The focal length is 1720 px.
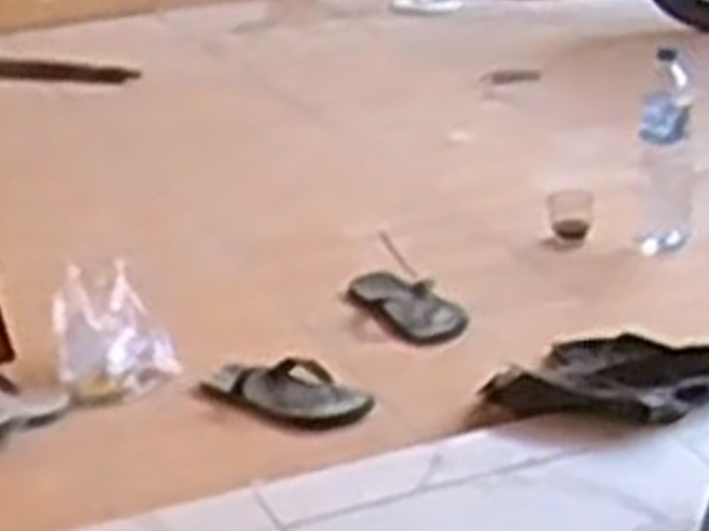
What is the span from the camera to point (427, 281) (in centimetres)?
258.7

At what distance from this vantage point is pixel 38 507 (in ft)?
6.680

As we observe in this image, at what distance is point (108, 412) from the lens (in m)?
2.223

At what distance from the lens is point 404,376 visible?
2.350 meters

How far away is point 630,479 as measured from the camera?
194.5 cm

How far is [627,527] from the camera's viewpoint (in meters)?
1.858

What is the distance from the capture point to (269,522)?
1.918 metres

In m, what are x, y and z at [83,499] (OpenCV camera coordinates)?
(-0.318, 0.278, 2.049)

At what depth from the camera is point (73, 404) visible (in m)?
2.280

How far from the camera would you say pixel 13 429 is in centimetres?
218.7
